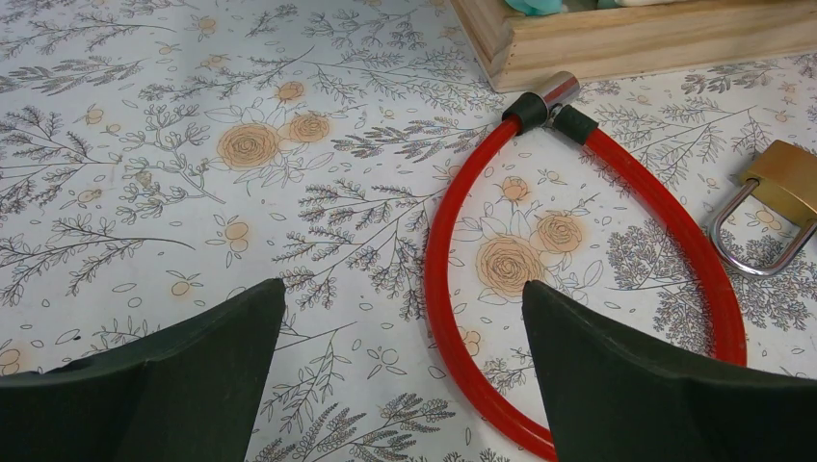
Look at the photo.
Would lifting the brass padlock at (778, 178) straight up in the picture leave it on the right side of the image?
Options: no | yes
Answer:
yes
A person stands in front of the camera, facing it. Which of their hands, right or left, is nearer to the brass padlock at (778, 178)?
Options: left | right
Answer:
left
